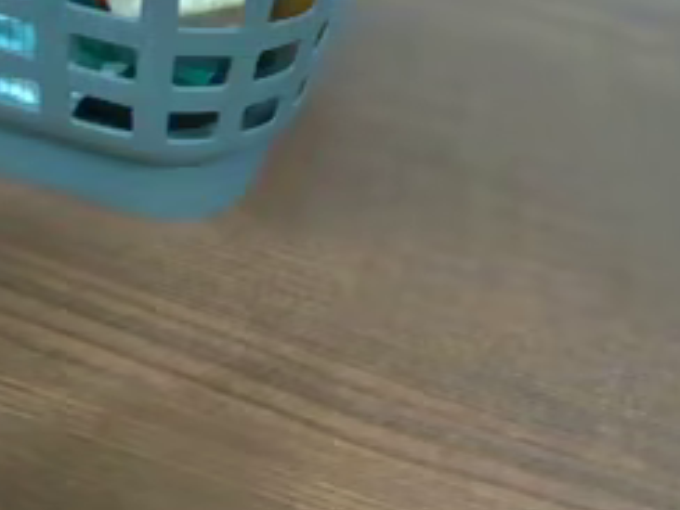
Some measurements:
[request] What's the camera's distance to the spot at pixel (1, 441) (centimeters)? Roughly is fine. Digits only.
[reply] 26
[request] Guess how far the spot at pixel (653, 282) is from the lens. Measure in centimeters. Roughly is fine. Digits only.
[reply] 36
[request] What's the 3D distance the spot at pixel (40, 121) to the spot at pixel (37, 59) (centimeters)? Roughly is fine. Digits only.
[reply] 3
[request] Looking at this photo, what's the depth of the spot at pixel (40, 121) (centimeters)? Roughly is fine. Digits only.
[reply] 29
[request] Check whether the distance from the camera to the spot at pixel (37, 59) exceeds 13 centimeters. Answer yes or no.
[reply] yes
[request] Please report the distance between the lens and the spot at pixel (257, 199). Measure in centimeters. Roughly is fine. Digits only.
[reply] 35
